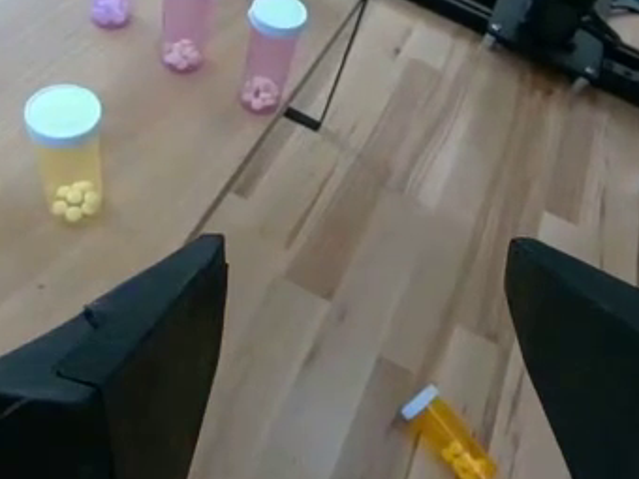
Question: If a grasp were aimed at the exact centre of this view, on which side of the white cap at (x=62, y=111) would the gripper close, left or right?
Answer: right

Question: Would denying that the yellow bottle at (x=429, y=416) is to the left of the white cap at (x=62, y=111) be a mistake?
Answer: no

Question: Would rotating the camera to the left push the yellow bottle at (x=429, y=416) further from the centre of view?
Answer: yes

